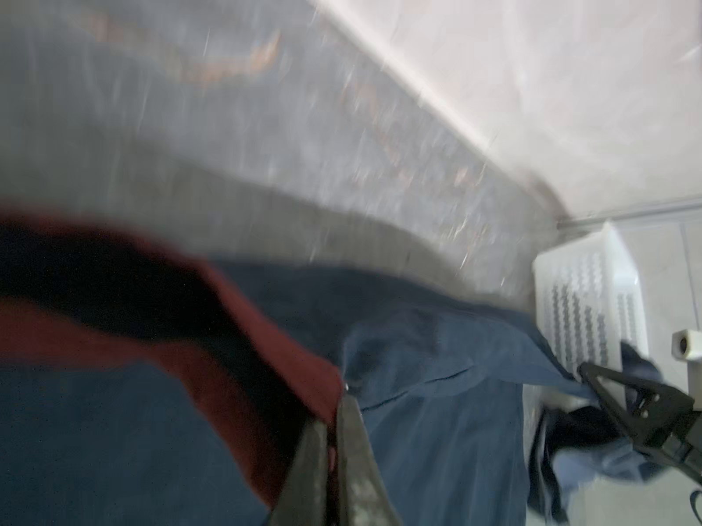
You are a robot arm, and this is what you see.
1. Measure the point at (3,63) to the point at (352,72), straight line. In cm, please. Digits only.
21.9
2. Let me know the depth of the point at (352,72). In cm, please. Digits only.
25.4
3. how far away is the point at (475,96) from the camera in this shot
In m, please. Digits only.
0.370
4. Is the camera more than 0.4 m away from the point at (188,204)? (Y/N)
N.
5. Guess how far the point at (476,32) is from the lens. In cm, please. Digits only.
29.2
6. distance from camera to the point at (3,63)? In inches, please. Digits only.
4.3
